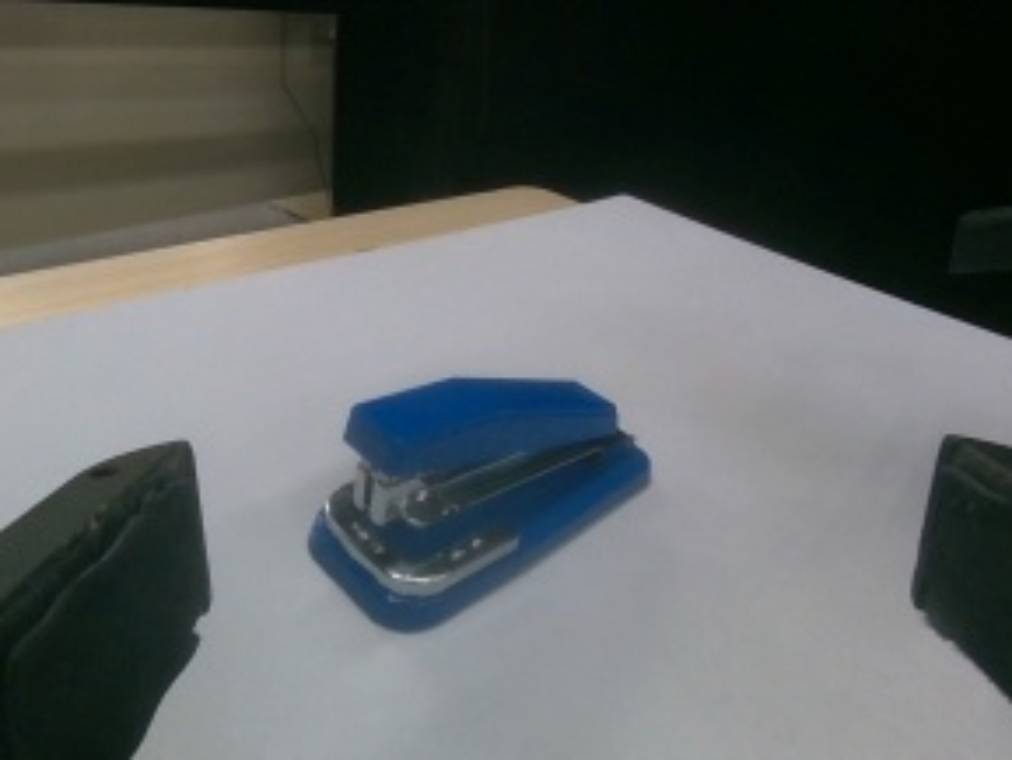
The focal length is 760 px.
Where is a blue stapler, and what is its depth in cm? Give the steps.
Location: (502, 460)
Edge pixels: (321, 566), (586, 390)
Size in the image = sqrt((586 - 321)**2 + (566 - 390)**2) = 318 px
Actual size ~ 11.4 cm
Depth = focal length * actual size / size in the image = 760 * 11.4 / 318 = 27.2 cm
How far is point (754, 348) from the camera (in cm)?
43.1
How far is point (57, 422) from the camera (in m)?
0.286
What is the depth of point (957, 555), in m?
0.086
